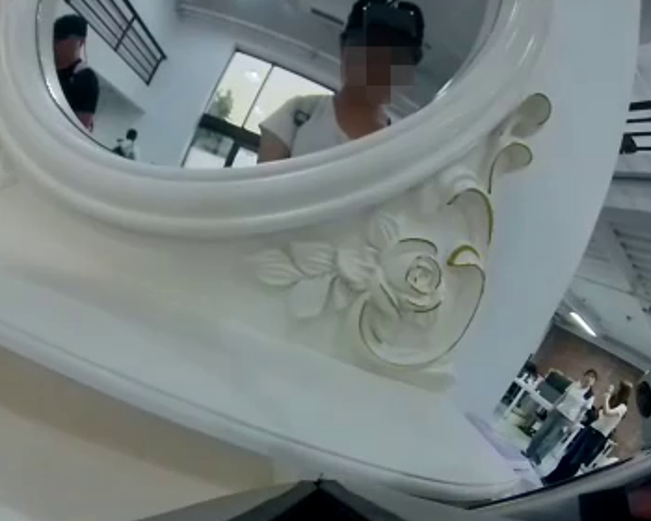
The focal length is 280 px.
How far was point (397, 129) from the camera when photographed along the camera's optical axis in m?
0.216

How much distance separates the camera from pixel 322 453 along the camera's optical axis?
0.114 meters

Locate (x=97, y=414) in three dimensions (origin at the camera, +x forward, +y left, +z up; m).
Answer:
(0.158, 0.180, -0.108)

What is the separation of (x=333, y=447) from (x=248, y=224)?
15.8 cm

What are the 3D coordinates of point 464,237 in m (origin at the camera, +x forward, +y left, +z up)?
(0.251, -0.126, 0.025)

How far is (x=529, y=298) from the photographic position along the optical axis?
0.317 meters

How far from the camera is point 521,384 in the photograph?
343.4 centimetres

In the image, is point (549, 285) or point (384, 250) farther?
point (549, 285)

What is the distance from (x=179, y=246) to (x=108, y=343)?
99mm

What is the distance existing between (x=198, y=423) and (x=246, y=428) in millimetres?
23

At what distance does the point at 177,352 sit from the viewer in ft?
0.479

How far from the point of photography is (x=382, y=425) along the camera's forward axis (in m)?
0.163

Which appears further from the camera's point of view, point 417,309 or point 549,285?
point 549,285

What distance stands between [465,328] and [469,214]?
108mm

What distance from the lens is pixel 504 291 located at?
11.85 inches

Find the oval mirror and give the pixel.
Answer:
(263,30)

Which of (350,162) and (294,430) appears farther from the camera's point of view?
(350,162)

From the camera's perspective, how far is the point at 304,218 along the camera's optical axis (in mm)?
212
